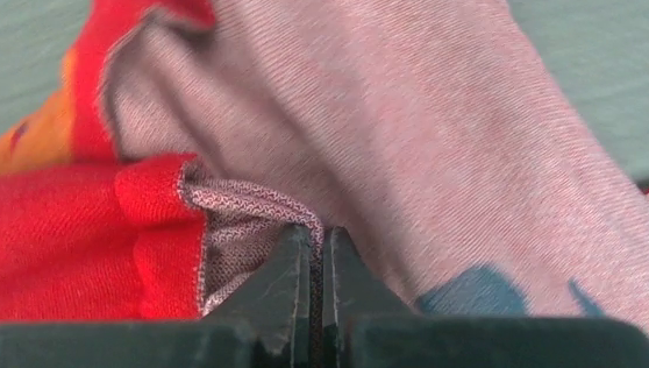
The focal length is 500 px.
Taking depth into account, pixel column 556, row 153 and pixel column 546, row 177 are 9 millimetres apart.
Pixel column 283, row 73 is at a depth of 164 millimetres.
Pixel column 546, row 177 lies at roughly 161 millimetres from the camera.
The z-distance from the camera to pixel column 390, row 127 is 162 millimetres.
